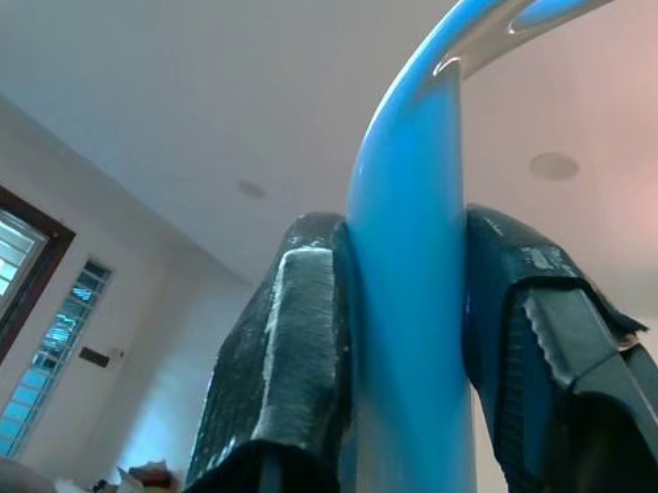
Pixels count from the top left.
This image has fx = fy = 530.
Looking through the camera, the spot at pixel (x=534, y=258) is about seven centimetres away.
The real-world distance between the spot at pixel (x=509, y=363) and the spot at pixel (x=384, y=354) is approximately two centimetres.
The scene depth at the spot at pixel (x=509, y=363) is seven centimetres.
The spot at pixel (x=436, y=168) lies at roughly eight centimetres from the camera.
The spot at pixel (x=534, y=258) and the spot at pixel (x=403, y=299) sit about two centimetres from each other.
The straight-line distance between the spot at pixel (x=484, y=217) and the spot at pixel (x=436, y=168) is one centimetre.
Relative to the camera, the spot at pixel (x=384, y=354) sits at a depth of eight centimetres.
